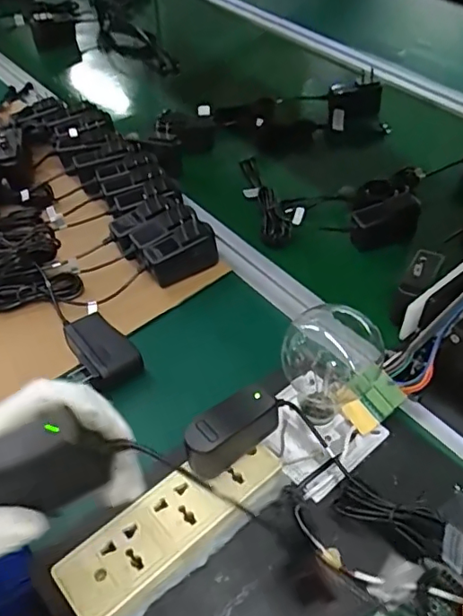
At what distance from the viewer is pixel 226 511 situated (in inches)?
14.84

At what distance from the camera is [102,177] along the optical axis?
659 mm

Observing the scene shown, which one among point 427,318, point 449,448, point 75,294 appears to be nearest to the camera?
point 449,448

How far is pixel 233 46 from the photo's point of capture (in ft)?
3.955

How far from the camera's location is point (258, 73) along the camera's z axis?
121.8cm

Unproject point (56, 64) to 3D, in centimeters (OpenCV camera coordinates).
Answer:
(-33.0, -45.9, 106.6)

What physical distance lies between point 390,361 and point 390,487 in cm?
10.3

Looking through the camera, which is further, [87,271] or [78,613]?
[87,271]

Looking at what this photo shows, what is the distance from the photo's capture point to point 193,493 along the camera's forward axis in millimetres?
386

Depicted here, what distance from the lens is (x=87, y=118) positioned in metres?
0.720

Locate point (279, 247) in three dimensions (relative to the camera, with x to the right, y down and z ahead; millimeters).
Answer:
(53, -66, 615)

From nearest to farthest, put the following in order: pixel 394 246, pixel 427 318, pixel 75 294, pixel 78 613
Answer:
pixel 78 613
pixel 427 318
pixel 75 294
pixel 394 246

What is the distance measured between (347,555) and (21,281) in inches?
15.61

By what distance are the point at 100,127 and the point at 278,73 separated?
63.8 centimetres

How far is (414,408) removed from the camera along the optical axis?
1.529 feet

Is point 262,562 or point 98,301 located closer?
point 262,562

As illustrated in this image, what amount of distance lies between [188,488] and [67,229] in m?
0.347

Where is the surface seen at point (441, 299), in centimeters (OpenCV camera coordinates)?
(18.9, -0.7, 49.4)

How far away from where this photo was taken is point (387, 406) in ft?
1.420

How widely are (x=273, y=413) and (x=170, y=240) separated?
0.785ft

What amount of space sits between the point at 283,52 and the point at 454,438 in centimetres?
99.8

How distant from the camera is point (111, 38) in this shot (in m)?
1.047

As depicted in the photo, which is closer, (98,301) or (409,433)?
(409,433)
